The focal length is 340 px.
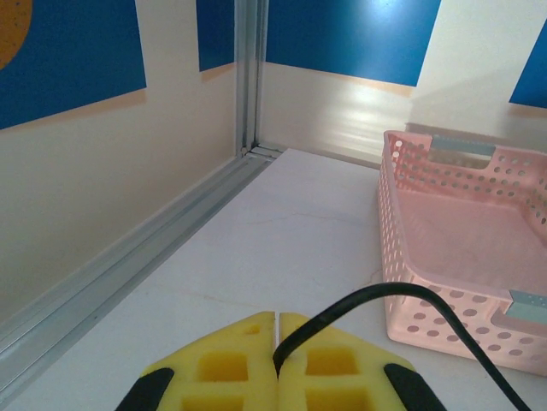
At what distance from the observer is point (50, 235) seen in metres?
0.327

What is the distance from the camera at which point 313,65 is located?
54.4 centimetres

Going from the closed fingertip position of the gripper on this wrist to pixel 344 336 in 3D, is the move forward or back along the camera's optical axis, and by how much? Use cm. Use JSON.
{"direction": "back", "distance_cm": 1.8}

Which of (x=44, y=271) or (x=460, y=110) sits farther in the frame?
(x=460, y=110)

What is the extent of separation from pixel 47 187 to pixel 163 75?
18.9 cm

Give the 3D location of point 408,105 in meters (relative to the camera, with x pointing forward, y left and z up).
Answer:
(0.514, -0.208, 0.152)

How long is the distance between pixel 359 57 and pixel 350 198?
0.223 meters

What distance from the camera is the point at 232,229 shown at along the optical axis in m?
0.383

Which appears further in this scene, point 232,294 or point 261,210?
point 261,210

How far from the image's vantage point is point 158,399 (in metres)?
0.056

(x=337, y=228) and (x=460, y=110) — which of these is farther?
(x=460, y=110)

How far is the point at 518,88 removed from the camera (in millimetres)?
448

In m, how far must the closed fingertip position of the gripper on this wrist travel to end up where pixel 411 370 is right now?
0.039

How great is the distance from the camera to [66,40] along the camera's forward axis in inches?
11.32

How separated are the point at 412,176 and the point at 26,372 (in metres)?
0.466

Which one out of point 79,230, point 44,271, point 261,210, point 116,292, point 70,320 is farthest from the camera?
point 261,210

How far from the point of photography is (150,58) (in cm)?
38.3

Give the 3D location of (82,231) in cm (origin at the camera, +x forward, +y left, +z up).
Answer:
(36.2, 20.8, -2.9)

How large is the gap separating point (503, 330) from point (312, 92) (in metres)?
0.444

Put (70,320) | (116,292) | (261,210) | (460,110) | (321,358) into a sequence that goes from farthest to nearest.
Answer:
(460,110), (261,210), (116,292), (70,320), (321,358)

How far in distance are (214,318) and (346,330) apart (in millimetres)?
111

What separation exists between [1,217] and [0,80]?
0.110 m

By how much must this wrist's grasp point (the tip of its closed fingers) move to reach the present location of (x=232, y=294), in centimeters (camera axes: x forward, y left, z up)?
(20.9, 3.9, -4.5)

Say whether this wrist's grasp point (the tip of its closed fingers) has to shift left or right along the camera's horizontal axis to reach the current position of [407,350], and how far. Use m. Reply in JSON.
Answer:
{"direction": "right", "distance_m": 0.105}

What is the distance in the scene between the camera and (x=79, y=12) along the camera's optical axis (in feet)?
0.956

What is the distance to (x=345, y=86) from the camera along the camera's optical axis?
0.539 m

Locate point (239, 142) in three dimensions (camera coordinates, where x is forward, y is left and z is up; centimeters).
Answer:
(62.8, 6.4, 11.6)
